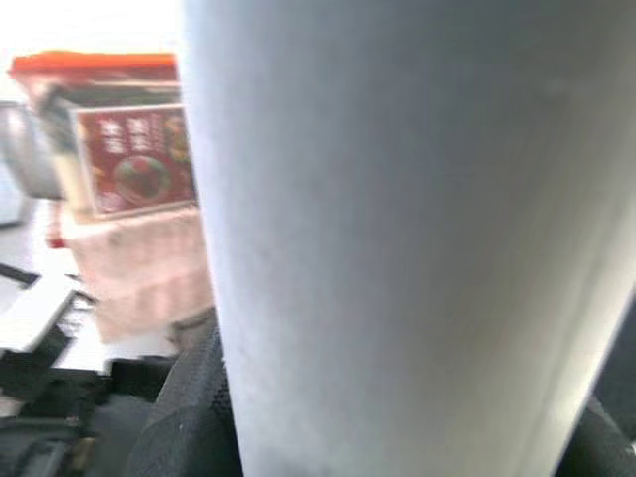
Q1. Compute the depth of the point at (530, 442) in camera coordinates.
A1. From where the picture was taken, the point at (530, 442) is about 0.061 m away.

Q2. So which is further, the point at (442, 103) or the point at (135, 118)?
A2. Between the point at (442, 103) and the point at (135, 118), the one lying at greater depth is the point at (135, 118).

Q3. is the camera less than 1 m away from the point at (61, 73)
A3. yes

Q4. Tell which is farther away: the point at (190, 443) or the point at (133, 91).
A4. Comparing how far the point at (190, 443) and the point at (133, 91) are from the camera, the farther is the point at (133, 91).

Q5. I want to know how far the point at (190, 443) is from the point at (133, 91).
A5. Going straight from the point at (190, 443) to the point at (133, 91) covers 0.707 m.

